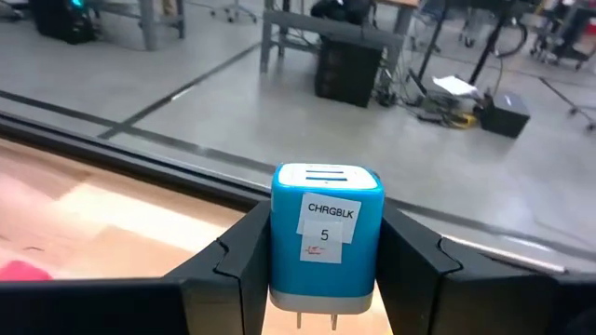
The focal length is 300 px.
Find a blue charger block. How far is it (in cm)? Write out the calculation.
Location: (328, 196)
Opposite edges: (271, 236), (377, 241)
Apparent size = sqrt((377 - 271)**2 + (241 - 236)**2) = 106 px
Actual size ~ 3.0 cm
Depth = focal length * actual size / apparent size = 300 * 3.0 / 106 = 8.5 cm
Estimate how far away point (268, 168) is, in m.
1.763
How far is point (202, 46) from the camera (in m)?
3.377
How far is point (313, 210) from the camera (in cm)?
8.5
